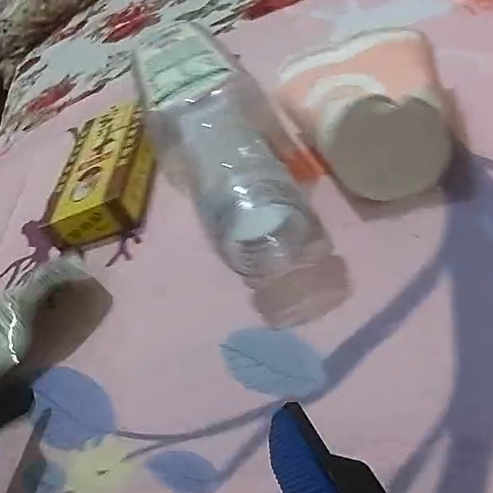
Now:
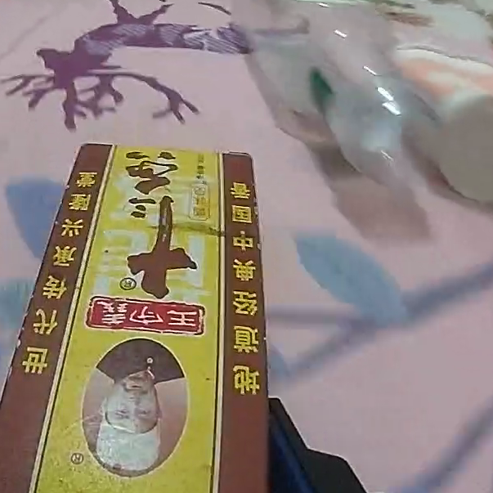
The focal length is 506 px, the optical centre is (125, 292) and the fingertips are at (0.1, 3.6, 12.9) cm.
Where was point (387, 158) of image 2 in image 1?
[271, 241]
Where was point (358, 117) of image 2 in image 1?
[219, 221]
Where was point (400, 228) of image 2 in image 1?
[315, 293]
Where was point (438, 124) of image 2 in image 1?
[323, 156]
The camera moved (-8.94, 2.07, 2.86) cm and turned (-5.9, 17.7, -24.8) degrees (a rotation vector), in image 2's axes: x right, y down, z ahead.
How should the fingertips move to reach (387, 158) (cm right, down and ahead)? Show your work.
Same point in image 1: (271, 241)
Lens distortion: too large to triangulate
Estimated depth: about 15.4 cm
Right of the camera: about 9.1 cm
Down from the camera: about -4.6 cm
From the fingertips = (right, down, depth) - fingertips = (9.1, -4.6, 15.4) - (0.1, 3.6, 12.9) = (9.0, -8.2, 2.5) cm
Would the fingertips close on that exact spot? no
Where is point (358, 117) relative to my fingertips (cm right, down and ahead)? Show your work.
Same point in image 1: (219, 221)
Lens distortion: too large to triangulate
Estimated depth: about 15.6 cm
Right of the camera: about 8.1 cm
Down from the camera: about -6.1 cm
From the fingertips = (right, down, depth) - fingertips = (8.1, -6.1, 15.6) - (0.1, 3.6, 12.9) = (8.0, -9.7, 2.7) cm
Would the fingertips close on that exact spot? no
